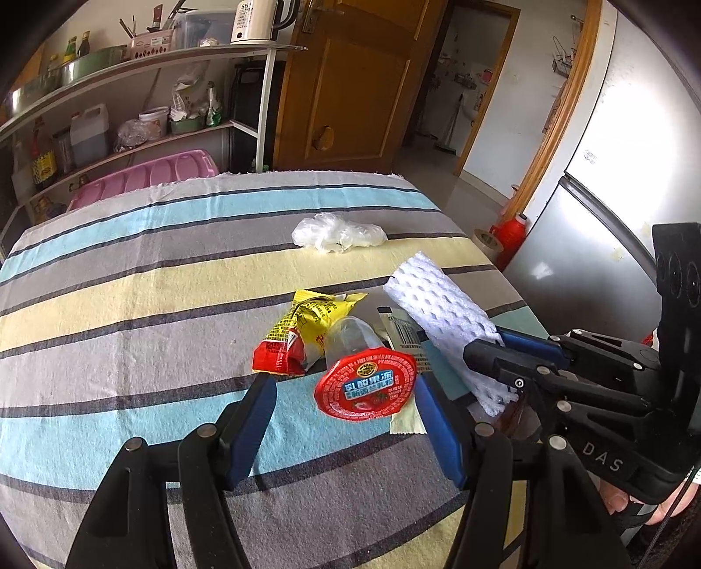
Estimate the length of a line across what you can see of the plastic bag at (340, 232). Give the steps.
Physical size: about 2.6 cm
Edge pixels: (335, 251), (344, 219)
Apparent size = sqrt((344 - 335)^2 + (251 - 219)^2) = 33 px
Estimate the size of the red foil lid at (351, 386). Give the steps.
Physical size: about 4.5 cm
Edge pixels: (314, 392), (416, 377)
Apparent size = sqrt((416 - 314)^2 + (392 - 377)^2) = 103 px
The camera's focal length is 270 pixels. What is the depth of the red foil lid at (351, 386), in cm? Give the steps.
Distance = focal length * physical size / apparent size = 270 * 4.5 / 103 = 11.8 cm
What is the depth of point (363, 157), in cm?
125.1
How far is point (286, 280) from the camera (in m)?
0.18
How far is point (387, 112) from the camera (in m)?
1.10
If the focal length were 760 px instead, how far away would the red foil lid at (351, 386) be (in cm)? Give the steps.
Distance = focal length * physical size / apparent size = 760 * 4.5 / 103 = 33.2 cm
